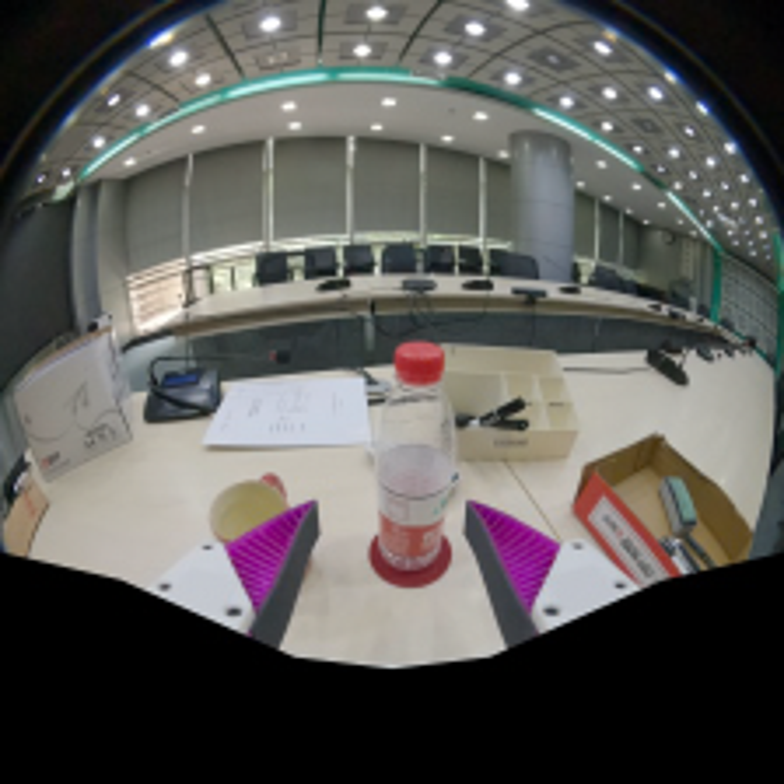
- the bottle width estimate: 55 mm.
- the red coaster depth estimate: 272 mm.
